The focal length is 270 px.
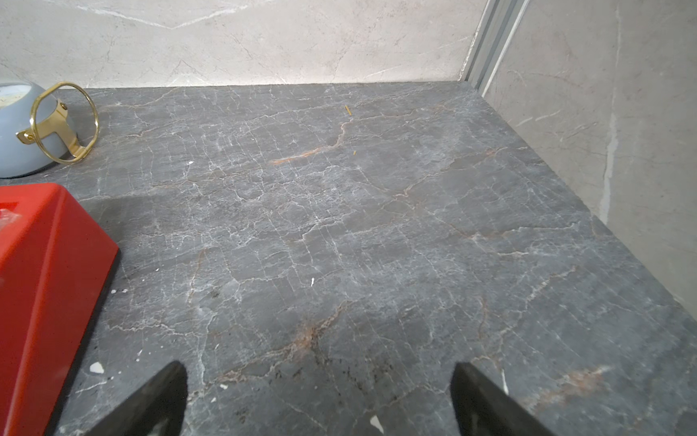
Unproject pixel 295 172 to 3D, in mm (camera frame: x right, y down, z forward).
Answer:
(-55, -43, 266)

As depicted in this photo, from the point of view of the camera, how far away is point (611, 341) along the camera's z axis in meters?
0.193

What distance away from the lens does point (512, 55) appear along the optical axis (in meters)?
0.410

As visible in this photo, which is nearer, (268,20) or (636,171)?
(636,171)

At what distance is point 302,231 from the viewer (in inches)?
8.71

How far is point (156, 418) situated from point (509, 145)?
372 mm

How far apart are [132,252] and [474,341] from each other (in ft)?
0.818

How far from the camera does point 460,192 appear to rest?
0.884 ft

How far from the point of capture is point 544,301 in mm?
206

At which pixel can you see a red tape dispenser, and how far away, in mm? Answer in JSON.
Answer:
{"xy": [15, 312], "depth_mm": 105}

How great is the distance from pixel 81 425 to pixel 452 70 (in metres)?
0.554

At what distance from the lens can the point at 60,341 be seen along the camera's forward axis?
5.03 inches

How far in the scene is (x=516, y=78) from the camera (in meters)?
0.404

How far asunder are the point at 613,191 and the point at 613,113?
2.88 inches

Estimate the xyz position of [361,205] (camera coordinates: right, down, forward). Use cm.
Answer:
(1.0, -1.0, 24.6)

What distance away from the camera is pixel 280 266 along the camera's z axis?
0.198 m

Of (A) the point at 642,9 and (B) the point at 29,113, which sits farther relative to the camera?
(A) the point at 642,9

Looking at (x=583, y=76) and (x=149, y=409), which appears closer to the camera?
(x=149, y=409)
